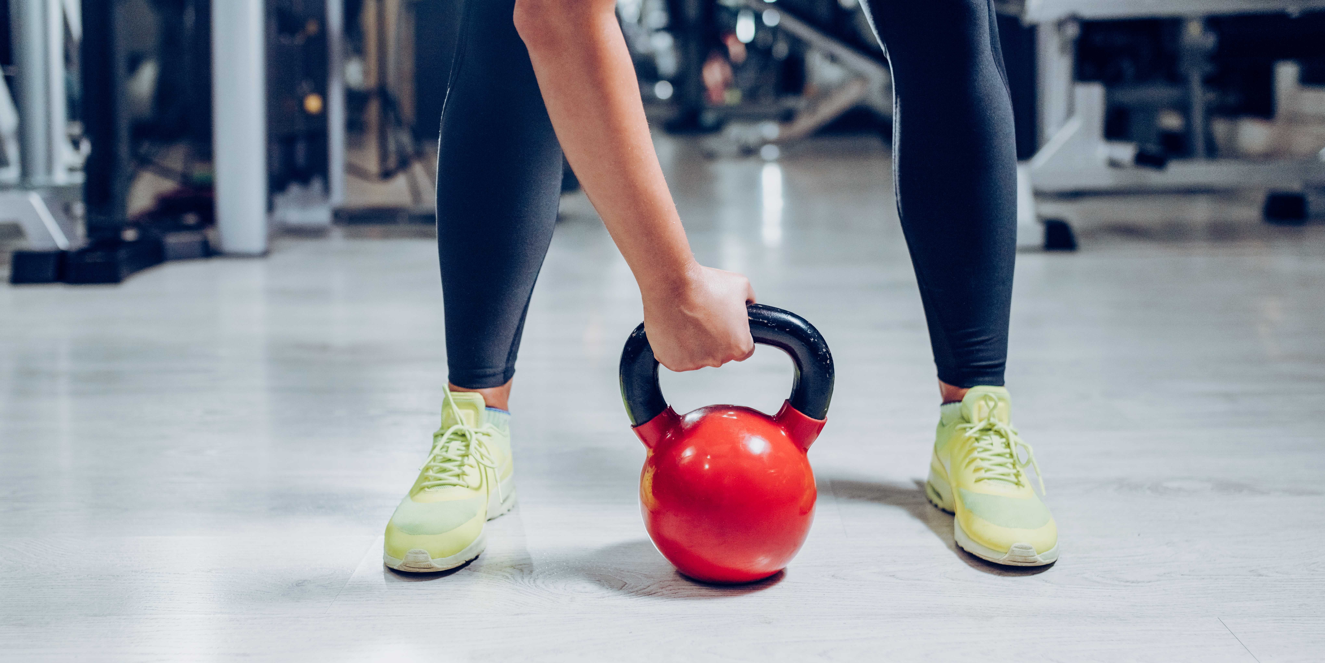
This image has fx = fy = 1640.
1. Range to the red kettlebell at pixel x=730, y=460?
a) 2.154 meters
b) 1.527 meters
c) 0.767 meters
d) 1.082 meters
b
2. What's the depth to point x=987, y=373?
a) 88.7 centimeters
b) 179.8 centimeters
b
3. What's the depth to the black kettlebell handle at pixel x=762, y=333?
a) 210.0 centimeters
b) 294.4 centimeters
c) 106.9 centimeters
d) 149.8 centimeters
d
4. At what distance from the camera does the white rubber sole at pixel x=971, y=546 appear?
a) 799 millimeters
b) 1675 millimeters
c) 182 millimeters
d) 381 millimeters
b
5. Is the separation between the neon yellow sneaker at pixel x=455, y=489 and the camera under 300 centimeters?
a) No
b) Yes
b
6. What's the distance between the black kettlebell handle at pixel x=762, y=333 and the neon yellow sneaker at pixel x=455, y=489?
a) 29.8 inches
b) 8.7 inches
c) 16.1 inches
c
